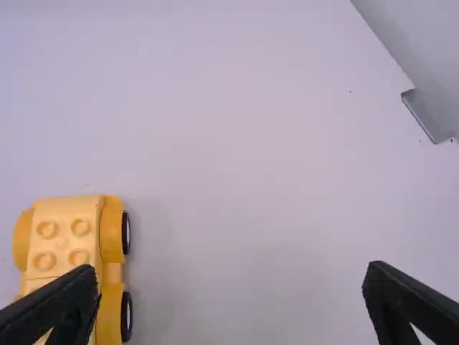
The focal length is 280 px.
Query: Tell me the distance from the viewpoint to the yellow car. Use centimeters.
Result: 14.6 centimeters
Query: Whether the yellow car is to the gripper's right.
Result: no
